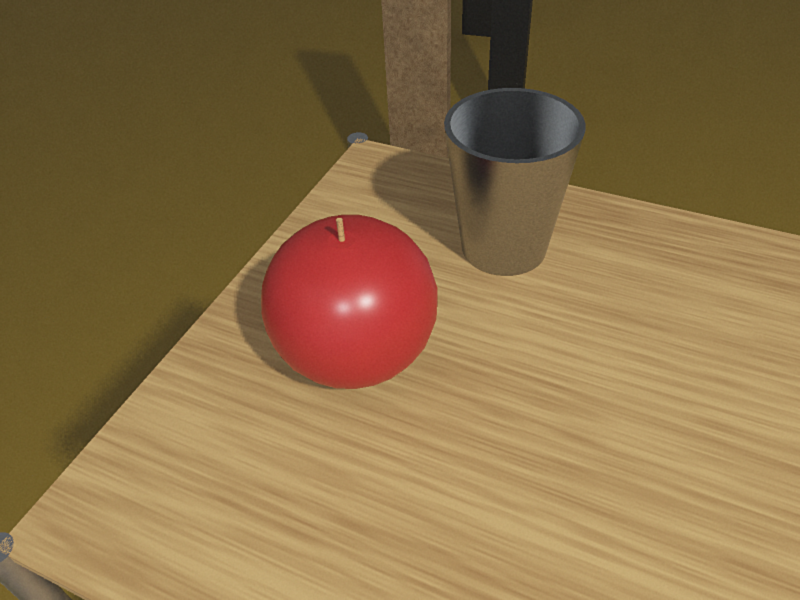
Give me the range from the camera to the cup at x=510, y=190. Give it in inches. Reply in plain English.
It's 12.5 in away.
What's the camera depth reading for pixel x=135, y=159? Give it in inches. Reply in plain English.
Close to 102.9 in.
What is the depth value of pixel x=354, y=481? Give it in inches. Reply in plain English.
Estimated at 11.2 in.
